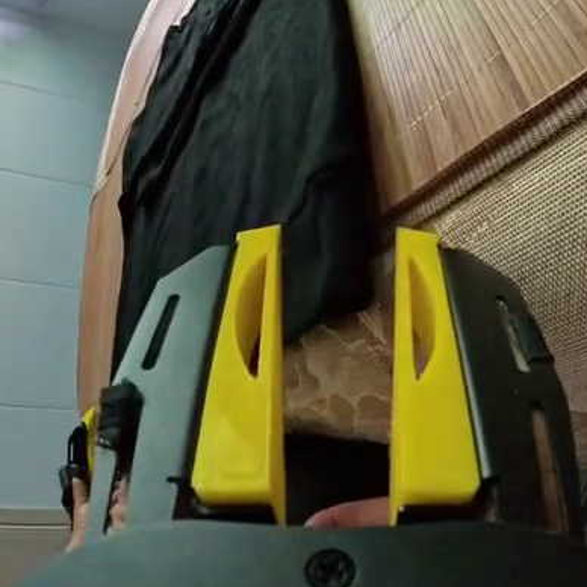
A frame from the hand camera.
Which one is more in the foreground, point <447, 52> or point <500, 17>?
Point <500, 17> is closer to the camera.
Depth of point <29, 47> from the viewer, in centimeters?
About 224 centimetres.
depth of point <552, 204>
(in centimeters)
Roughly 13 centimetres from the viewpoint.
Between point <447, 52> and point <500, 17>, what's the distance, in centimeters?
About 3 centimetres apart.
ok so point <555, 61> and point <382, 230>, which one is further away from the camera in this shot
Point <382, 230> is deeper.
